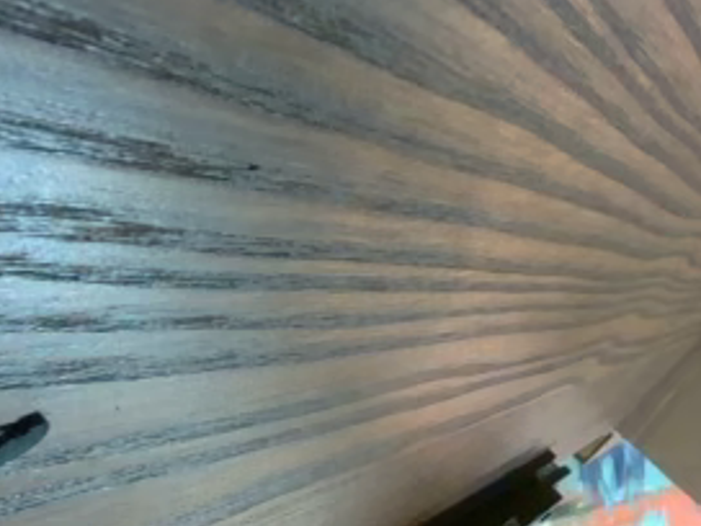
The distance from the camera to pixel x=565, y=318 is 10 inches.
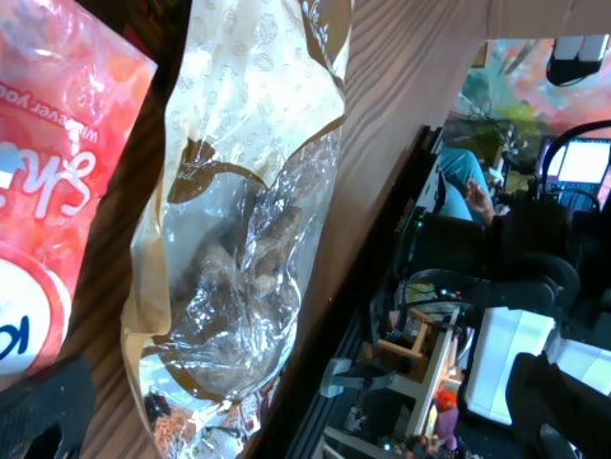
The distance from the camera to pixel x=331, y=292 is 12 inches.
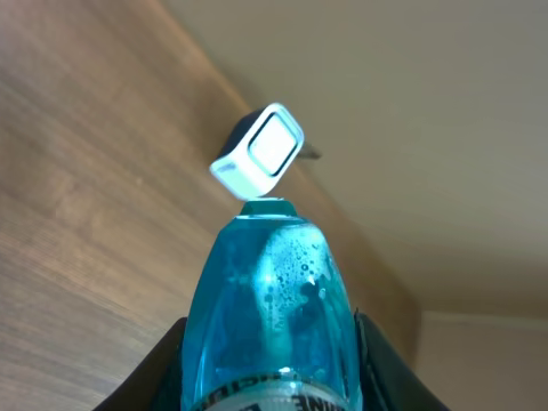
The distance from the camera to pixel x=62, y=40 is 16 inches.
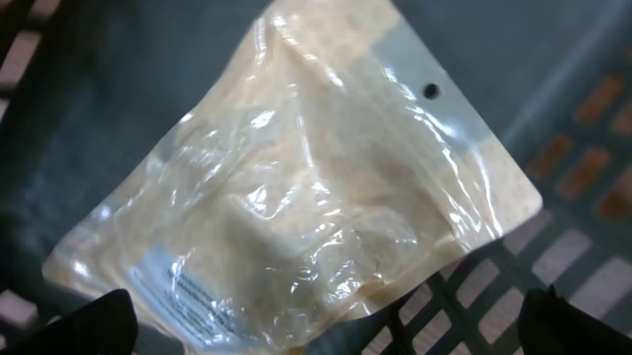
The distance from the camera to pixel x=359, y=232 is 8 inches.
